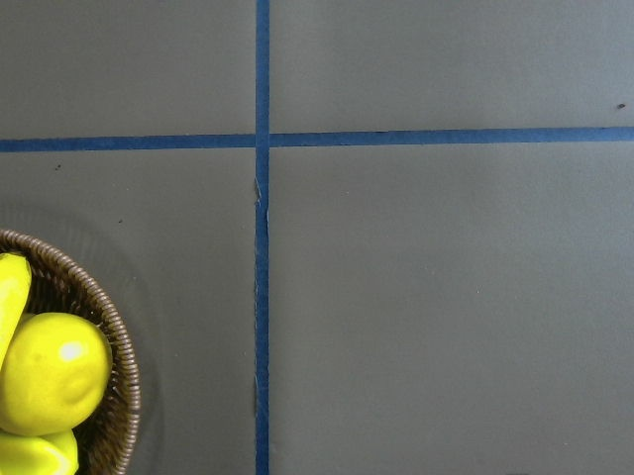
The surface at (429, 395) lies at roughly 33 centimeters from the camera.
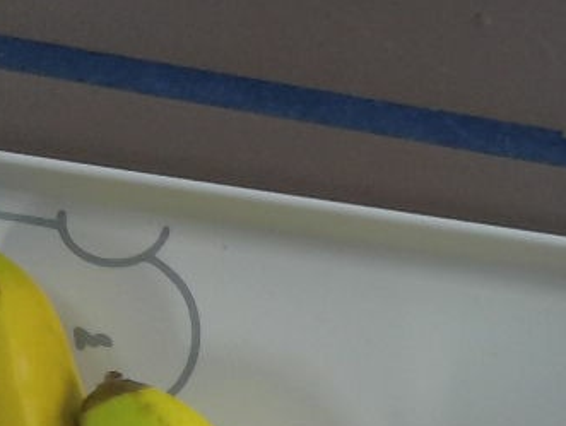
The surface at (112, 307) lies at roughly 21 centimeters from the camera.
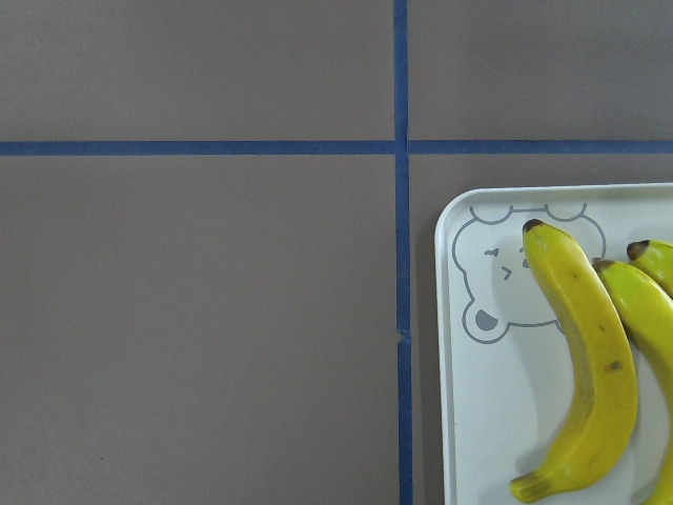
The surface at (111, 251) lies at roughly 34 centimeters from the camera.
